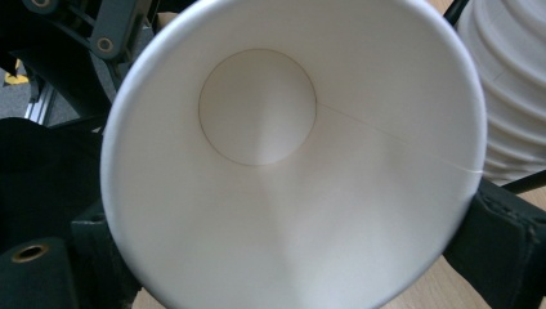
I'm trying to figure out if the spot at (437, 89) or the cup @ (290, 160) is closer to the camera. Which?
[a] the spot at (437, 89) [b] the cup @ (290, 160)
[a]
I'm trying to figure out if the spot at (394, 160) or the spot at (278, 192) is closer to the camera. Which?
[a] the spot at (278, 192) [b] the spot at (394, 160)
[b]
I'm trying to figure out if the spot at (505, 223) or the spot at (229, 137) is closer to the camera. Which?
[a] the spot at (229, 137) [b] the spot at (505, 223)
[b]
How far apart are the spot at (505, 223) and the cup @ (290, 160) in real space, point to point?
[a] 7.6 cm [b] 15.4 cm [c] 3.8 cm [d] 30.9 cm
[a]
